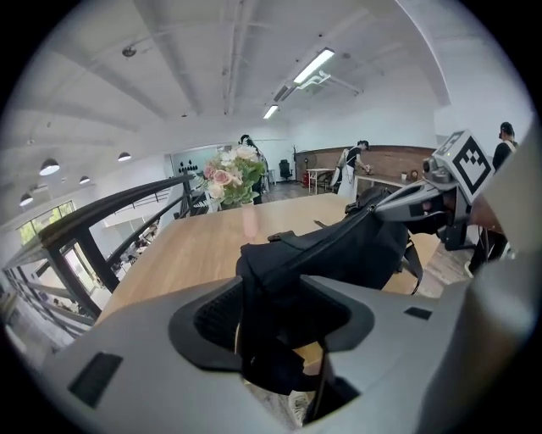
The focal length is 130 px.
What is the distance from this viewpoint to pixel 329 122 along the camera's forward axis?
302.8 centimetres

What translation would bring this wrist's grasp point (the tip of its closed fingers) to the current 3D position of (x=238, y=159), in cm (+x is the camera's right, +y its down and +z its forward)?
(-9.0, -19.6, 19.2)

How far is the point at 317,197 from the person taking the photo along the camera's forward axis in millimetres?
879

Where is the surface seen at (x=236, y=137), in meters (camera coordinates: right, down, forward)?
(-1.464, -3.360, 4.872)

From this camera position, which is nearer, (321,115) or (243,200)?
(243,200)

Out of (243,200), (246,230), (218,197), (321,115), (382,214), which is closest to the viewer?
(382,214)

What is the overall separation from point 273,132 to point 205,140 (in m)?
2.91

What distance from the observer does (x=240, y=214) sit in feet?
2.31

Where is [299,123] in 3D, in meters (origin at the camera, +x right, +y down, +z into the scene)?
(1.079, -3.546, 4.193)

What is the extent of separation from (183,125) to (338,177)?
5.95 metres

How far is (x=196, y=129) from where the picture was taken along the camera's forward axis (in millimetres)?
4295

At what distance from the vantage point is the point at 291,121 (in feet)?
14.88

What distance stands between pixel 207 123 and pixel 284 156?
361.6 cm

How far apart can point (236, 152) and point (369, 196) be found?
368mm

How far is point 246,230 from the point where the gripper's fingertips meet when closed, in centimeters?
37.3

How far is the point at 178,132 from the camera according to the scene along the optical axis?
3979 millimetres

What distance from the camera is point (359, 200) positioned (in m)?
0.33

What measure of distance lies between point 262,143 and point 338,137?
3142 mm

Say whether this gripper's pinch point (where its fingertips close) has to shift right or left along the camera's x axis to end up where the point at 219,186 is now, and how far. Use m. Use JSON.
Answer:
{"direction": "left", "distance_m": 0.131}

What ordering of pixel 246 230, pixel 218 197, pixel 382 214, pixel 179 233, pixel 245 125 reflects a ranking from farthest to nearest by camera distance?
1. pixel 245 125
2. pixel 179 233
3. pixel 246 230
4. pixel 218 197
5. pixel 382 214

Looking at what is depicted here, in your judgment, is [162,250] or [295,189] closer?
[162,250]

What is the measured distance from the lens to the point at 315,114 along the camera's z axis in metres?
3.39

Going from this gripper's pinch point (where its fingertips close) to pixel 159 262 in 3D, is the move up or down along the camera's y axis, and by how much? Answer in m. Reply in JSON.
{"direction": "down", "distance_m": 0.107}

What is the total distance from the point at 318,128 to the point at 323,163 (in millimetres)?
1165

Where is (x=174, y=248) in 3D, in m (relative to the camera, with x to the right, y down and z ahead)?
(-0.374, 0.127, 0.423)

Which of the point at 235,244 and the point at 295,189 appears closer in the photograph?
the point at 235,244

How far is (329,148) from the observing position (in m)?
3.32
